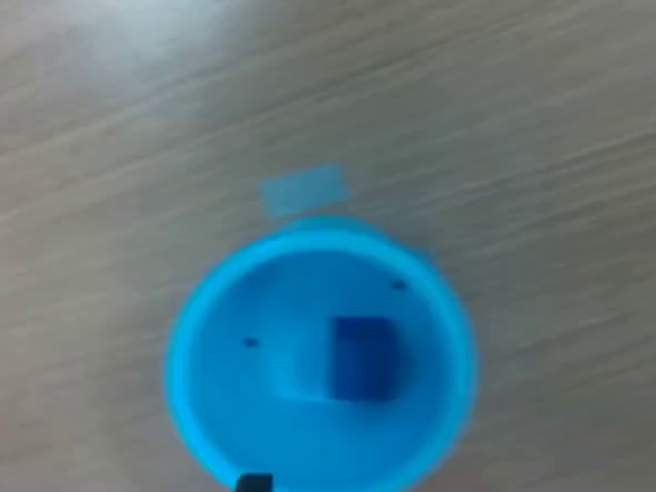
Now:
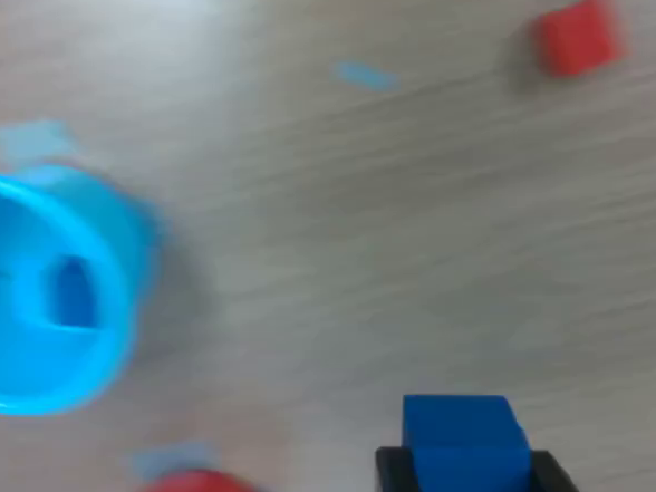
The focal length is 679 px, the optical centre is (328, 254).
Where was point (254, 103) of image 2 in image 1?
[548, 130]
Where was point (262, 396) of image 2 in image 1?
[540, 468]
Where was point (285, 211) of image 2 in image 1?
[576, 252]
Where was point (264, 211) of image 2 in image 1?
[553, 253]
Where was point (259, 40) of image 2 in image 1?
[558, 59]
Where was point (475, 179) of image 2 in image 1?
out of view
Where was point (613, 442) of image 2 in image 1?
out of view
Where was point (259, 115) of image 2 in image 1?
[552, 143]
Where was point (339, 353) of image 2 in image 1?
[633, 413]
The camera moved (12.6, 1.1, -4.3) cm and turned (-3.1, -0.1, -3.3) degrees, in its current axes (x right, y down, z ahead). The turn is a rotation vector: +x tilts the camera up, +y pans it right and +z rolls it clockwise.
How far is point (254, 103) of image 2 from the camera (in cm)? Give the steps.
Match in image 1: (548, 130)
Lens distortion: small
With the camera's turn undone = (548, 130) rotated by (3.1, 0.1, 3.3) degrees = (560, 105)
Disparity in x = 560 - 254 = 306 px
Pixels from centre = 560 - 328 = 232 px
Depth = (focal length * move right - pixels from centre * move ahead) / disparity = (679 * 12.6 - 232 * (-4.3)) / 306 = (8555.4 - (-997.6)) / 306 = 9553 / 306 = 31.2 cm
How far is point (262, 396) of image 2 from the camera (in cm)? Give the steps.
Match in image 1: (540, 468)
Lens distortion: small
With the camera's turn undone = (540, 468) rotated by (3.1, 0.1, 3.3) degrees = (527, 440)
Disparity in x = 527 - 262 = 265 px
Pixels from centre = 527 - 328 = 199 px
Depth = (focal length * move right - pixels from centre * move ahead) / disparity = (679 * 12.6 - 199 * (-4.3)) / 265 = (8555.4 - (-855.7)) / 265 = 9411.1 / 265 = 35.5 cm
